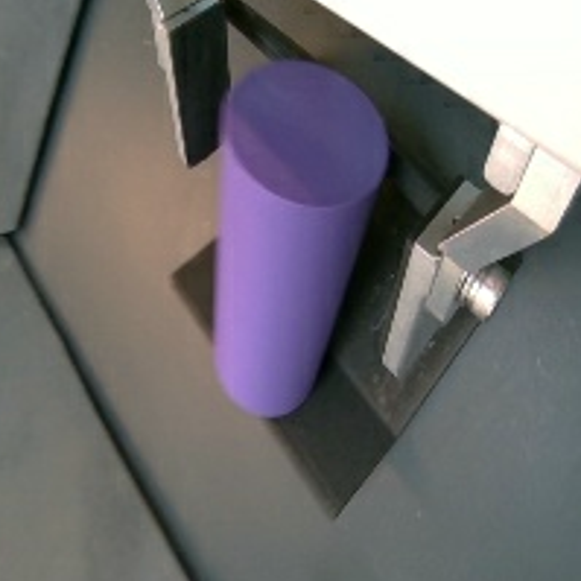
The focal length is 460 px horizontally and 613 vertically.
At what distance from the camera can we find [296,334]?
159mm

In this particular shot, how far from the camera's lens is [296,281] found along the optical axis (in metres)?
0.141

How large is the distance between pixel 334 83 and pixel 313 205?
0.042 metres

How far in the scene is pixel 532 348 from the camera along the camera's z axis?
184 millimetres

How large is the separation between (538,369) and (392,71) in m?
0.114

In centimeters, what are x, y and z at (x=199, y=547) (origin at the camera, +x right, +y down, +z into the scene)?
(-5.7, 12.2, 28.0)

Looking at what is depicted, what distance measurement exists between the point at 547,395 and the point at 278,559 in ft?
0.496

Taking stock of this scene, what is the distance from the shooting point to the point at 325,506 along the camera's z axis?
192 mm

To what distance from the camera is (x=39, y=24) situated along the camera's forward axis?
304 mm

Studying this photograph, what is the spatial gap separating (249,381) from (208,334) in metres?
0.047

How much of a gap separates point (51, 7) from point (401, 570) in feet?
1.094

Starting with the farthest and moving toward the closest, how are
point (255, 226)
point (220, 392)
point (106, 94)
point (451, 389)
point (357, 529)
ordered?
point (106, 94)
point (220, 392)
point (357, 529)
point (451, 389)
point (255, 226)

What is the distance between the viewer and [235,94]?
138mm

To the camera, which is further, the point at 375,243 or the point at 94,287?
the point at 94,287

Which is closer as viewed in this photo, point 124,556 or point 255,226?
point 255,226

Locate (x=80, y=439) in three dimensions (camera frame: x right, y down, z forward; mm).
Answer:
(-145, 77, 304)

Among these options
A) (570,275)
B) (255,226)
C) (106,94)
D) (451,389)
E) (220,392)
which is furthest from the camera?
(106,94)

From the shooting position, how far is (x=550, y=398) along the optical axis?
18.2 cm

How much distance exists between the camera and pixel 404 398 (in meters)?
0.204

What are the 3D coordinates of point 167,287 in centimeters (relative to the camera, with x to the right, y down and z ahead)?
(-7.7, -0.1, 28.3)

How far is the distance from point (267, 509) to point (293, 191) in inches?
6.74

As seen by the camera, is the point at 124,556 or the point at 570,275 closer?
the point at 570,275

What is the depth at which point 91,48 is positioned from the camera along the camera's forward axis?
0.309 m
